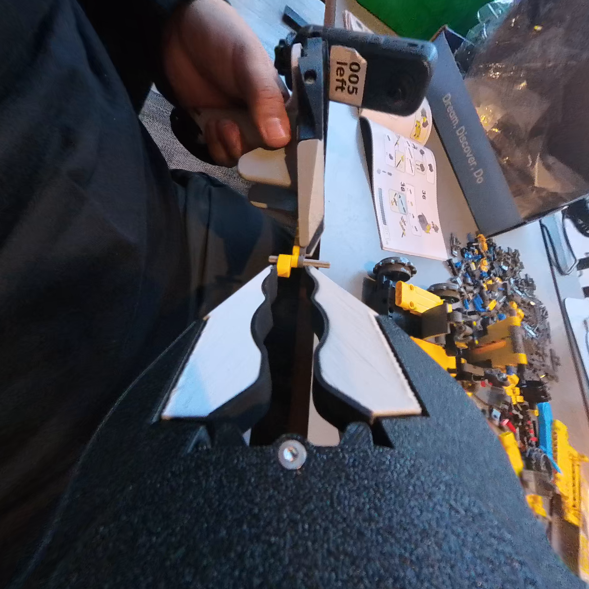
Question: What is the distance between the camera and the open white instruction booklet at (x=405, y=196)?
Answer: Maybe 32.4 centimeters.

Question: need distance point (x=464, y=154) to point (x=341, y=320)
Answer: That's roughly 45.5 centimeters.

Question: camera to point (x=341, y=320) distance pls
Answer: About 9.5 centimeters.

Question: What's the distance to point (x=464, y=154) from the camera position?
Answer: 39.5 centimeters.

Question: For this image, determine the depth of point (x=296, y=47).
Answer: It's about 17.8 centimeters away.

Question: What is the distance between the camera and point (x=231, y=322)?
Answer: I'd say 9.3 centimeters.

